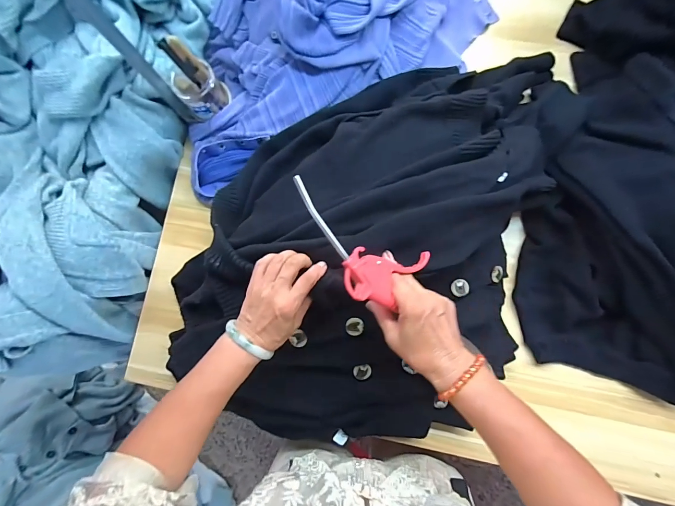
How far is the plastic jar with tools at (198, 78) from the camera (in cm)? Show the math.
Edges: (160, 39), (219, 112)
Actual size ≈ 16.0 cm
Size in the image = sqrt((219 - 160)^2 + (112 - 39)^2) = 94 px
Focal length ≈ 320 px
Distance from the camera = focal length * actual size / size in the image = 320 * 16.0 / 94 = 54.5 cm
